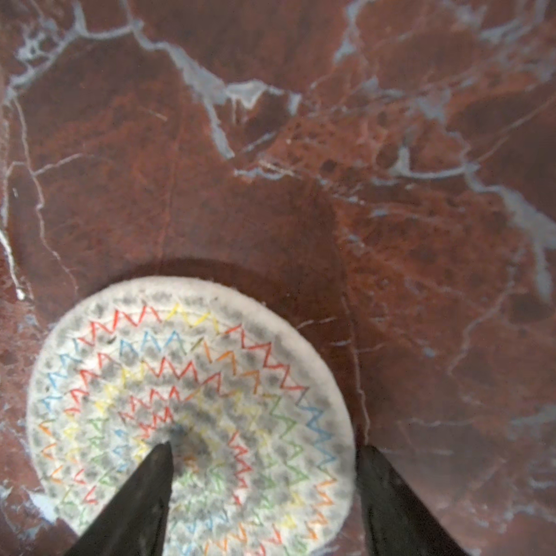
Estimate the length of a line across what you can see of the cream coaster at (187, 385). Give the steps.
True size ≈ 10.2 cm
Edges: (26, 416), (349, 416)
Size in pixels = 349 - 26 = 323 px
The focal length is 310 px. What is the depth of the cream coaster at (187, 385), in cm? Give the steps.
Distance from the camera = focal length × true size / size in pixels = 310 × 10.2 / 323 = 9.8 cm
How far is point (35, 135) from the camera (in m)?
0.090
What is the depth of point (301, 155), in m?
0.080
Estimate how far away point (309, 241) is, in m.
0.085
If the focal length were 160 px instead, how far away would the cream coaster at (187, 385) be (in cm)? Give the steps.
Distance from the camera = focal length × true size / size in pixels = 160 × 10.2 / 323 = 5.1 cm
